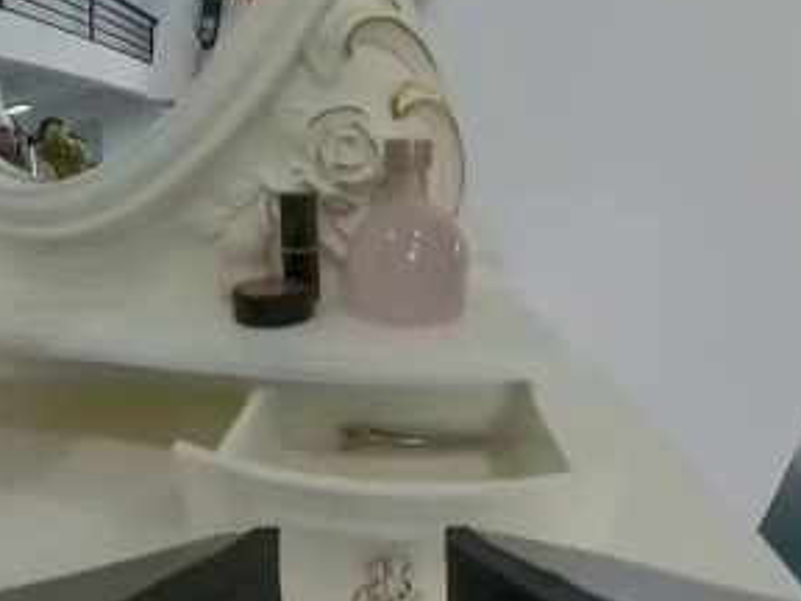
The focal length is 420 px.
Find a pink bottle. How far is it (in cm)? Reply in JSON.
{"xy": [407, 251], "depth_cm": 23.2}
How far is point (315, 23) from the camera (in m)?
0.243
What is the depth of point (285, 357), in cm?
20.0
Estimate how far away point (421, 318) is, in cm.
23.6
